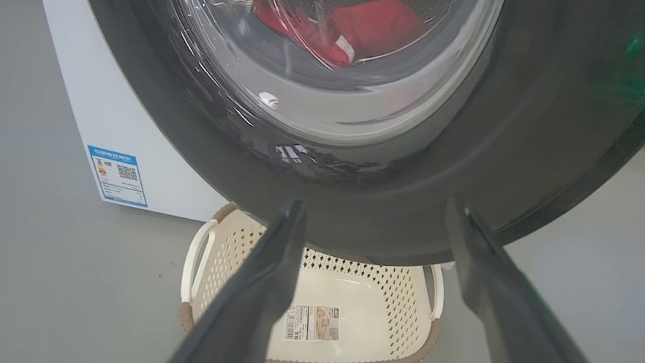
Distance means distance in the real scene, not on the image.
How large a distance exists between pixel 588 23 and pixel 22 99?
0.972 metres

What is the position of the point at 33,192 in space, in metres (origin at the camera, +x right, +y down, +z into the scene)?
(-0.463, 0.017, 0.626)

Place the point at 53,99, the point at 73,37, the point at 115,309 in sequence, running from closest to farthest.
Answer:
the point at 73,37 < the point at 115,309 < the point at 53,99

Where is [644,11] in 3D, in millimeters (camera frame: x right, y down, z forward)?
(129, -68, 117)

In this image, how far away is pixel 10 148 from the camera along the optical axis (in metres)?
0.680

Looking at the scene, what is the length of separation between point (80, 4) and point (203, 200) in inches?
11.57

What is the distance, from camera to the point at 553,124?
0.521 ft

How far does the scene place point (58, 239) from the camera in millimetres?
576

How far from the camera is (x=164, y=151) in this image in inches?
20.12

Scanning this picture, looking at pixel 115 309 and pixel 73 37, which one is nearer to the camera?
pixel 73 37

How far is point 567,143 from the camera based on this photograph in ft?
0.523

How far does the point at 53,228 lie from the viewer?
1.923ft

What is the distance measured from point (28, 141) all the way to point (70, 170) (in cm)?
11.5

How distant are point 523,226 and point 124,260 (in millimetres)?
558

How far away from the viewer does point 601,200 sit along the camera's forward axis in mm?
835

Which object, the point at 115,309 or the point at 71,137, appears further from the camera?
the point at 71,137

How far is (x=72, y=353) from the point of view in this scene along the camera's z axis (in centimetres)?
47.2
